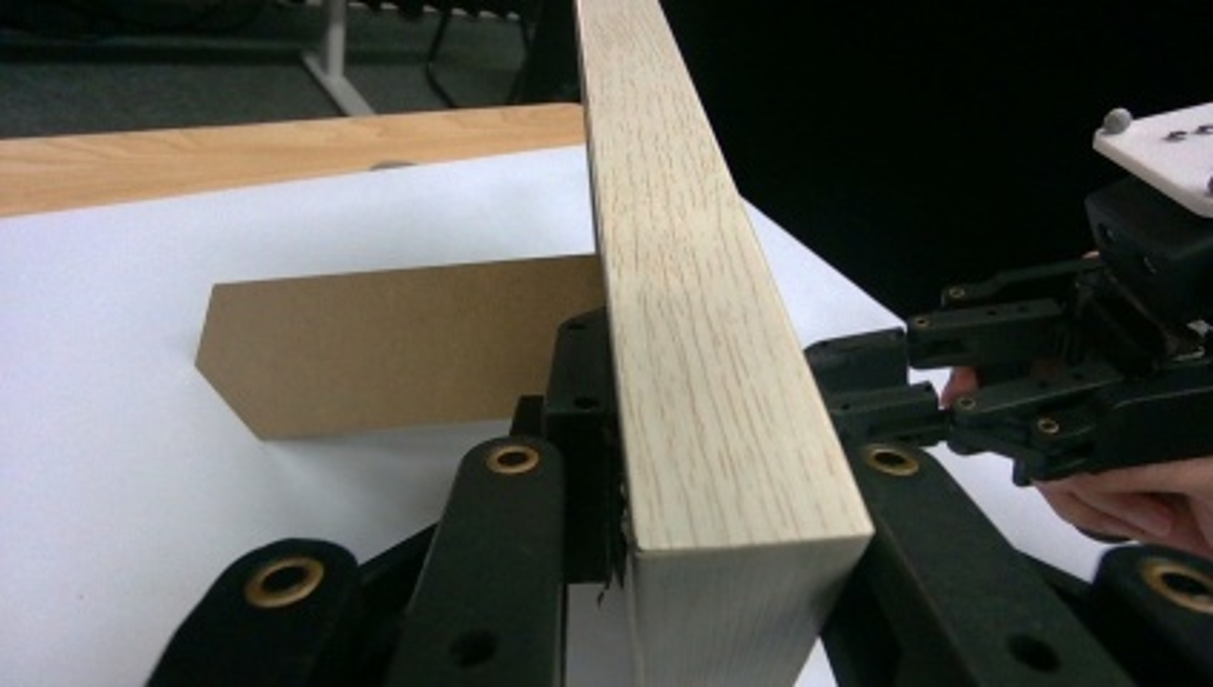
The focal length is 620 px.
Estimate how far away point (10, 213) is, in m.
0.305
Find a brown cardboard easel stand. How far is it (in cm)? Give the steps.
Location: (387, 344)
Edges: (395, 269), (408, 426)
Apparent span = √((408 - 395)² + (426 - 269)²) = 158 px
Actual span ≈ 6.2 cm
Distance = focal length · actual span / apparent span = 620 · 6.2 / 158 = 24.3 cm
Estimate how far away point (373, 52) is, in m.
1.919
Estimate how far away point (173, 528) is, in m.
0.212
